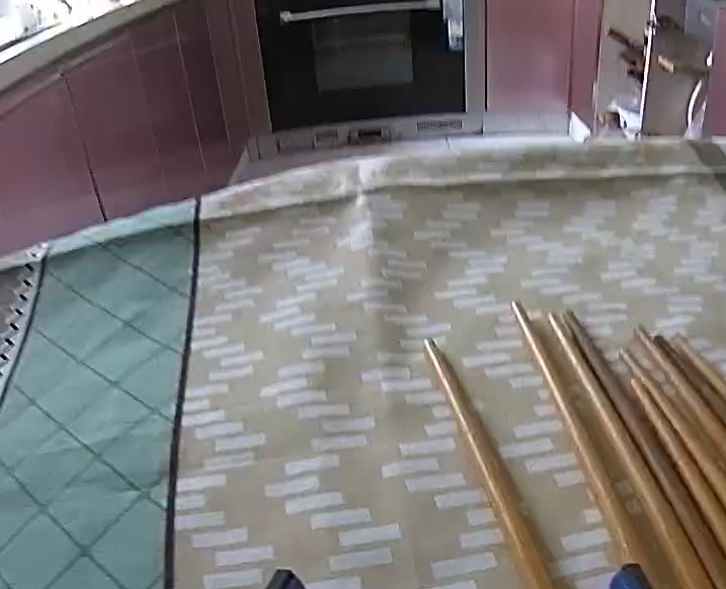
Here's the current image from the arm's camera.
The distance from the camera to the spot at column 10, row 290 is 11.0 inches.
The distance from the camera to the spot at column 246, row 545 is 6.1 inches.
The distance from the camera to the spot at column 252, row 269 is 10.6 inches.
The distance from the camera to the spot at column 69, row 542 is 6.4 inches.
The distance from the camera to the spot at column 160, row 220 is 11.7 inches.
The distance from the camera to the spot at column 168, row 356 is 9.0 inches.
